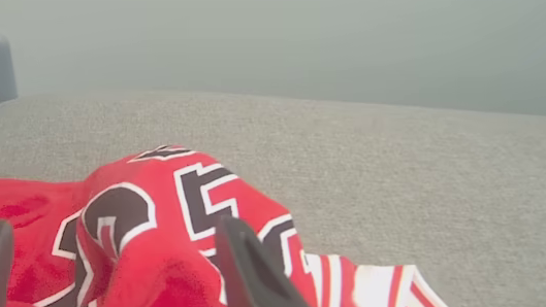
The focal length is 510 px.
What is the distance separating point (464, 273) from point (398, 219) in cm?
4.3

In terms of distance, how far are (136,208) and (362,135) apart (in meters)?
0.247

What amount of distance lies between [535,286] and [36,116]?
32.0cm

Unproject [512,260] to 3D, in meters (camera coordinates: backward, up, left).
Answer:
(-0.325, -0.059, -0.126)

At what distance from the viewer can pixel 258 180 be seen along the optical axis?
0.327 metres

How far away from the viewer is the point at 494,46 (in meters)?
0.723

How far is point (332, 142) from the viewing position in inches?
14.73

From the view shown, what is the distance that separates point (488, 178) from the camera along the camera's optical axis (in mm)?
381

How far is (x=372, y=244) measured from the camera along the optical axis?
1.008ft

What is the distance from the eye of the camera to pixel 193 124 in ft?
1.182

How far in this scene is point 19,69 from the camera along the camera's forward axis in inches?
23.69

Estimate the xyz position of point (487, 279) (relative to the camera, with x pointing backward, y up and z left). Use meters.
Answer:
(-0.309, -0.067, -0.108)

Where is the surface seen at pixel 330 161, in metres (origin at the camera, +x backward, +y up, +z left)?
(-0.358, -0.006, -0.035)

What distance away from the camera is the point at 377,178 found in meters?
0.354

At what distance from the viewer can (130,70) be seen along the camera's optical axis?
63.7 centimetres

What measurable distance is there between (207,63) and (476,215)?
394 millimetres
